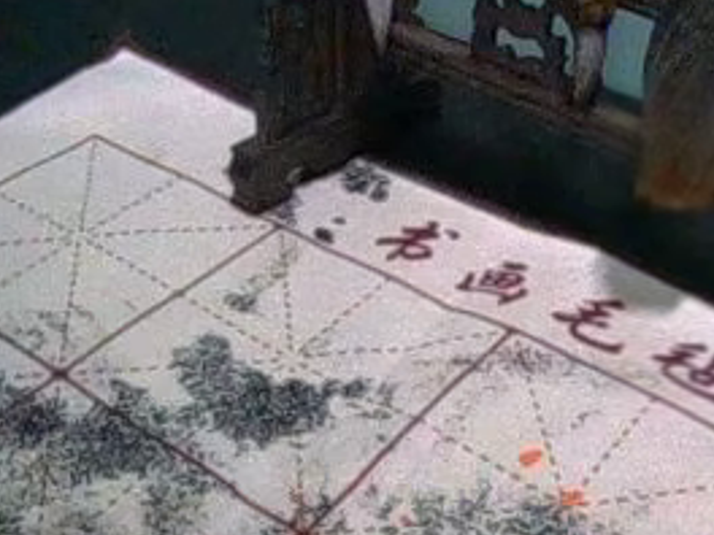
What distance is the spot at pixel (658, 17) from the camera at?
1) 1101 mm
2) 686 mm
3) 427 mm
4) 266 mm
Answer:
4
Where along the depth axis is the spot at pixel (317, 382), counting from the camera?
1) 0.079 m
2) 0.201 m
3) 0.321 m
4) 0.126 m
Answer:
3
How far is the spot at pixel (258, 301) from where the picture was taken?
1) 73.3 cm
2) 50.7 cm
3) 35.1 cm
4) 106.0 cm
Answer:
3
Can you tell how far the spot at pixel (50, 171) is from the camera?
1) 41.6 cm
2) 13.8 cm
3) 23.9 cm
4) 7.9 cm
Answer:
1
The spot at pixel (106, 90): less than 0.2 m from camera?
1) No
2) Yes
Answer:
1
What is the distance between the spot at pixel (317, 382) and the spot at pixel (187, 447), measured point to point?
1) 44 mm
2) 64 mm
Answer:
1
